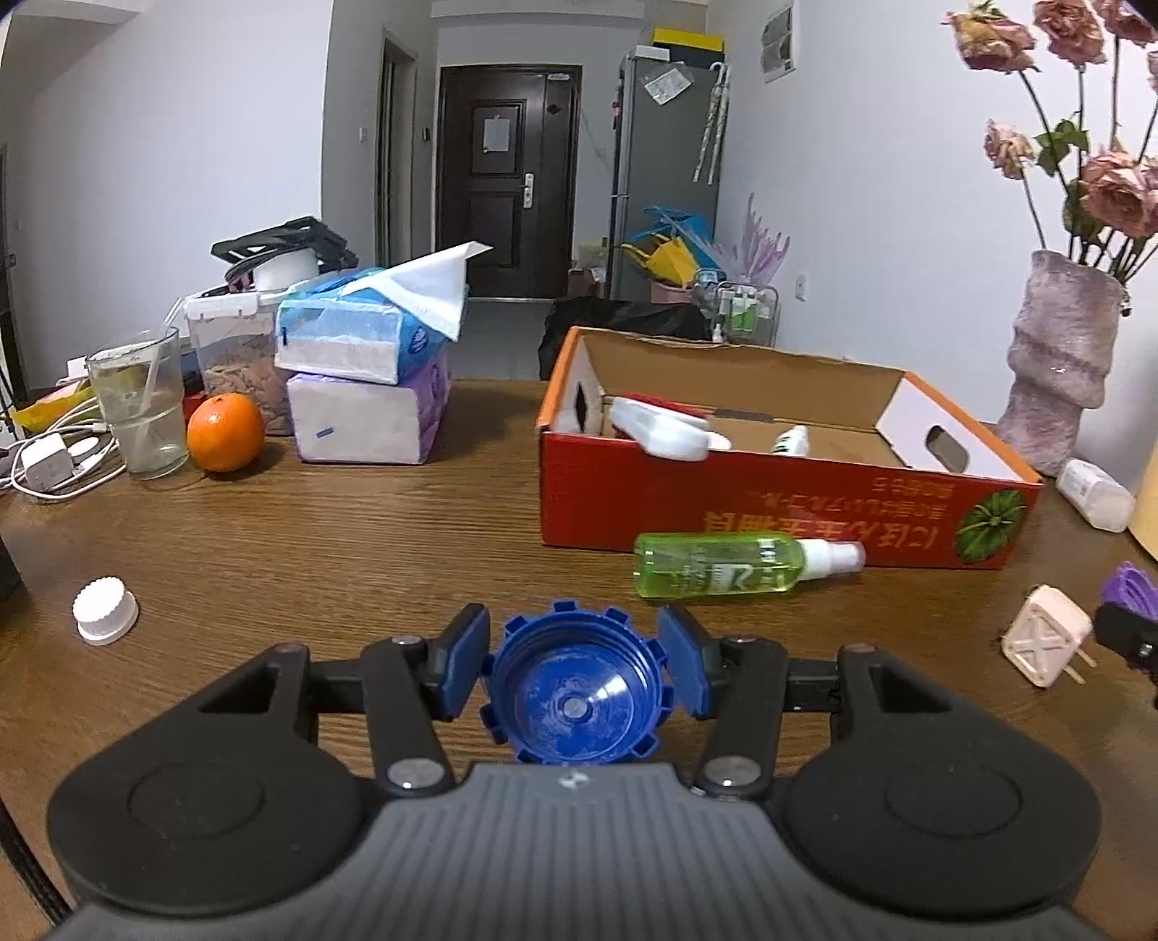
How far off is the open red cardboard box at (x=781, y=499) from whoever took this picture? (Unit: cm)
Estimated at 27.3 centimeters.
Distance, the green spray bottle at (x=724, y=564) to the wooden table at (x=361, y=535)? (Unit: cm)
My estimate is 20.4 centimeters.
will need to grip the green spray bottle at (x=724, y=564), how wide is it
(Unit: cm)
The green spray bottle at (x=724, y=564): about 3.2 centimeters.
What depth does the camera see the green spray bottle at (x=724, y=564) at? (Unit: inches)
Roughly 10.0 inches from the viewpoint.
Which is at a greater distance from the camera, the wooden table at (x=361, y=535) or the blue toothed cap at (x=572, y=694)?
The wooden table is further.
